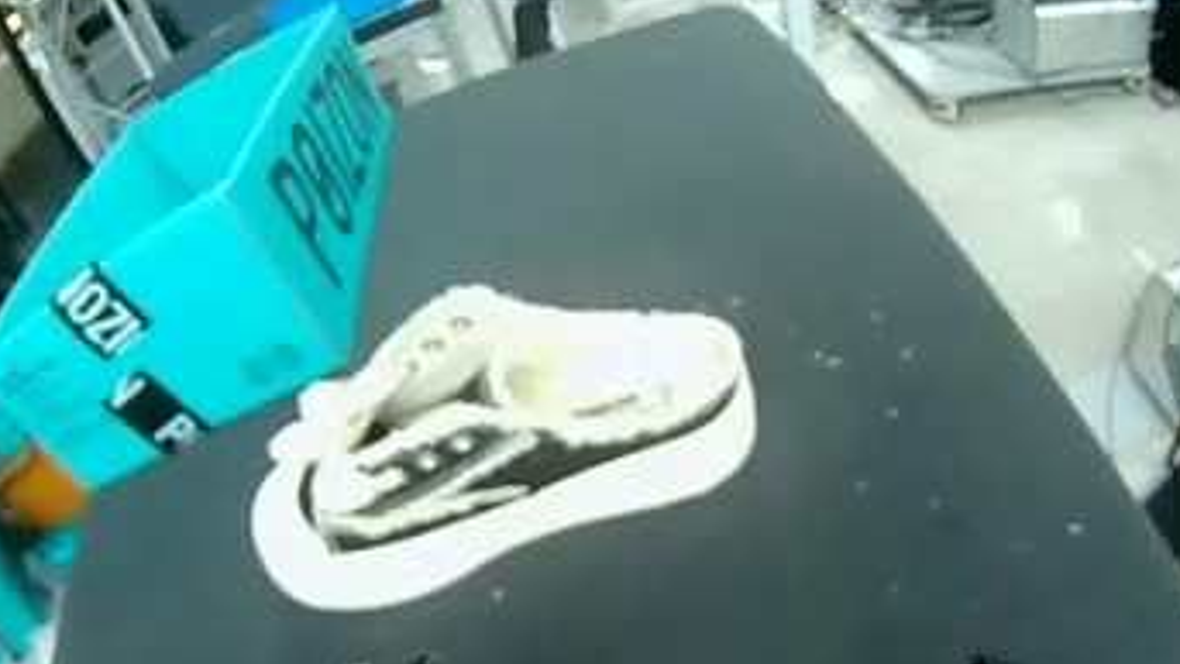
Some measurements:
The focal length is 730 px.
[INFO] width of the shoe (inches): 4.8
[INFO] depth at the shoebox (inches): 14.3
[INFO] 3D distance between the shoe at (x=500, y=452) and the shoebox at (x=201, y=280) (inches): 10.3
